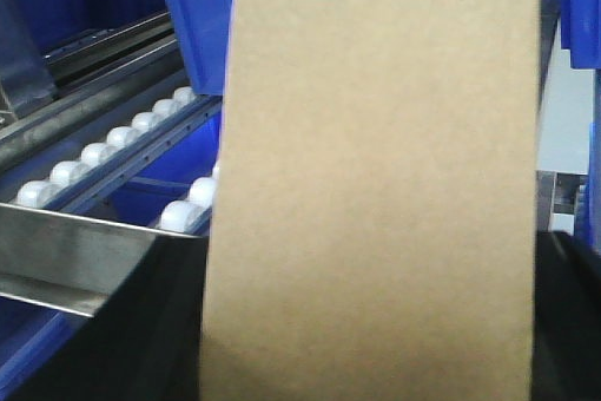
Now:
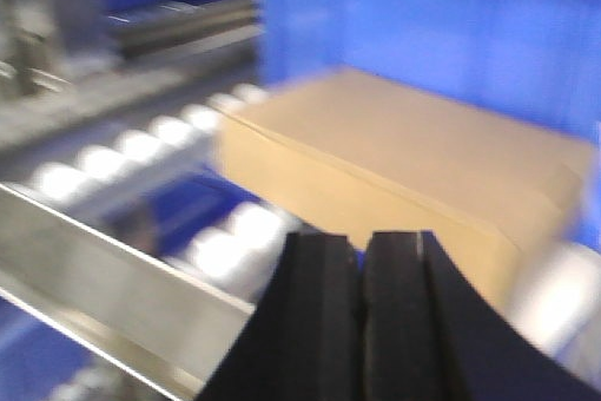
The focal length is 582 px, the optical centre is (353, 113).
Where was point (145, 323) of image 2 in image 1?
hidden
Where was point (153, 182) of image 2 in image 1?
[111, 179]
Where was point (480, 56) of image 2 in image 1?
hidden
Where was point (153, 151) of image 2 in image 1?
[105, 155]
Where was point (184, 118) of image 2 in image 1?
[126, 125]
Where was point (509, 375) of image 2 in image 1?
on the gripper
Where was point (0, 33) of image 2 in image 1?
out of view
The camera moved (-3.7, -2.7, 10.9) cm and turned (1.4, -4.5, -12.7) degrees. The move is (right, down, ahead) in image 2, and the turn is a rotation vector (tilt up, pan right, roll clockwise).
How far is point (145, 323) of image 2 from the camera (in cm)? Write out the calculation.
In image 1: hidden, so can't triangulate
Depth: about 35.1 cm
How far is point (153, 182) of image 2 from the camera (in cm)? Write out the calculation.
In image 1: (111, 179)
Lens distortion: small
Corrected for the turn = (111, 179) rotated by (-1.4, 4.5, 12.7) degrees = (153, 143)
Disparity in y = 143 - 182 = -39 px
Pixels from centre = 143 - 113 = 30 px
Depth = (focal length * move down - pixels from centre * move ahead) / disparity = (582 * (-2.7) - 30 * 10.9) / (-39) = (-1571.4 - 327) / (-39) = -1898.4 / (-39) = 48.7 cm
